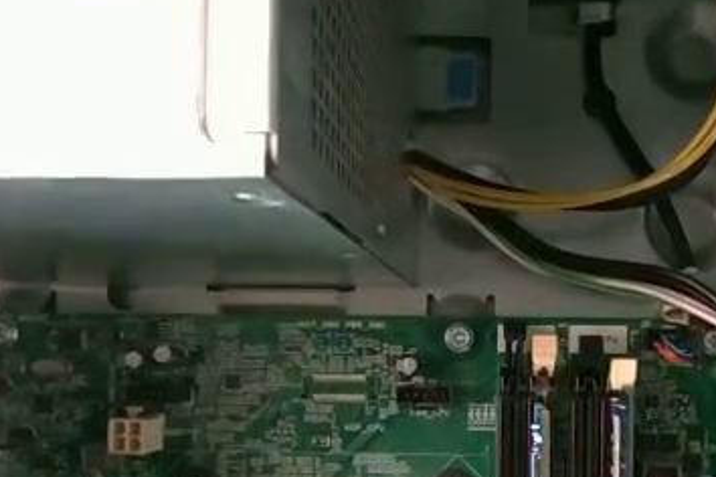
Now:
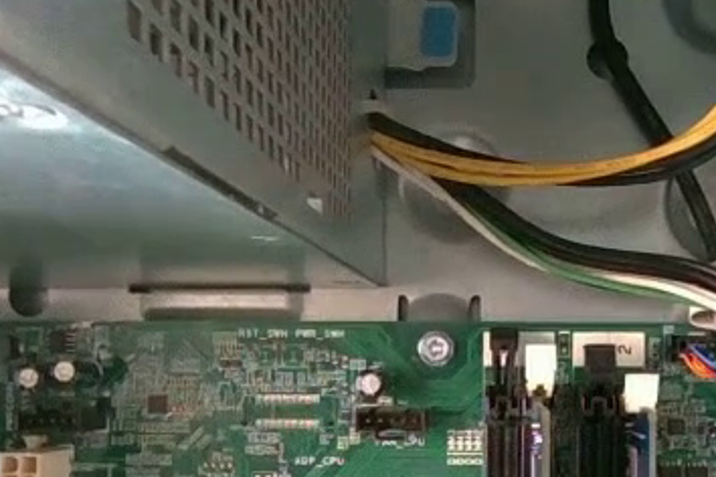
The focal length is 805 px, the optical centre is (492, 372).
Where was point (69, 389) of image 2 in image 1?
[162, 369]
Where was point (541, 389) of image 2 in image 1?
[544, 370]
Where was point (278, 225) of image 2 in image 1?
[362, 248]
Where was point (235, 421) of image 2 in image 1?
[296, 395]
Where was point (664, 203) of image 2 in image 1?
[644, 220]
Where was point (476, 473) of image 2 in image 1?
[491, 438]
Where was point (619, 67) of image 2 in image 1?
[609, 111]
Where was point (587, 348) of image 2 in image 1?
[581, 338]
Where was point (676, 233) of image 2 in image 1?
[654, 244]
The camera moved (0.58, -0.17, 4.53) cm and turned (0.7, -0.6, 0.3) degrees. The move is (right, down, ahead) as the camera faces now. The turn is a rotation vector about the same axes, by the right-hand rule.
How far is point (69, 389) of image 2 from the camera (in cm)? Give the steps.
In image 1: (162, 369)
Lens distortion: small
Without the rotation = (162, 369) rotated by (-0.7, 0.6, -0.3) degrees = (172, 381)
Shift in x = 172 - 69 = 103 px
Pixels from centre = 172 - 492 = -320 px
Depth = (focal length × move right - pixels from centre × move ahead) / shift = (805 × 0.58 - (-320) × 4.53) / 103 = (466.9 - (-1449.6)) / 103 = 1916.5 / 103 = 18.6 cm
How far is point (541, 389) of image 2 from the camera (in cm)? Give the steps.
In image 1: (544, 370)
Lens distortion: small
Without the rotation = (544, 370) rotated by (-0.7, 0.6, -0.3) degrees = (552, 380)
Shift in x = 552 - 541 = 11 px
Pixels from centre = 552 - 492 = 60 px
Depth = (focal length × move right - pixels from centre × move ahead) / shift = (805 × 0.58 - 60 × 4.53) / 11 = (466.9 - 271.8) / 11 = 195.1 / 11 = 17.7 cm
